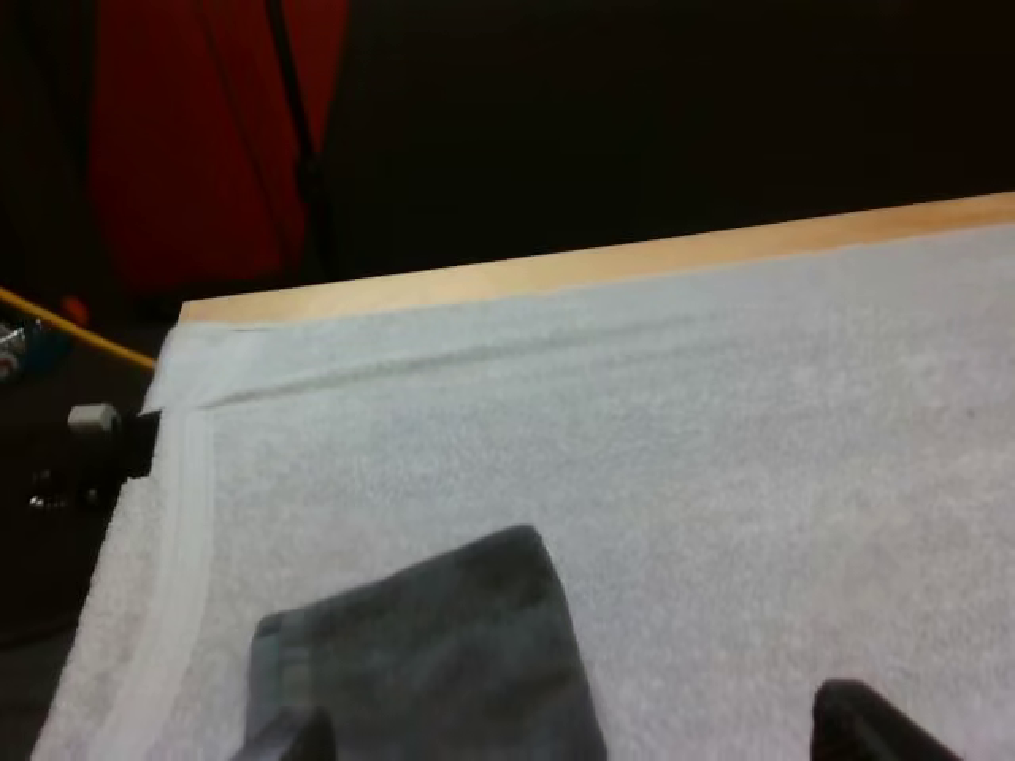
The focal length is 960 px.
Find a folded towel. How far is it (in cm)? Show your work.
Location: (430, 660)
Edge pixels: (252, 642), (576, 642)
Apparent span = 576 − 252 = 324 px
Real span ≈ 14.9 cm
Distance from the camera = focal length × real span / apparent span = 960 × 14.9 / 324 = 44.1 cm
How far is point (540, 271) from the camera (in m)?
0.741
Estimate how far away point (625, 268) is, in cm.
73.4
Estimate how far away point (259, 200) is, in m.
1.244
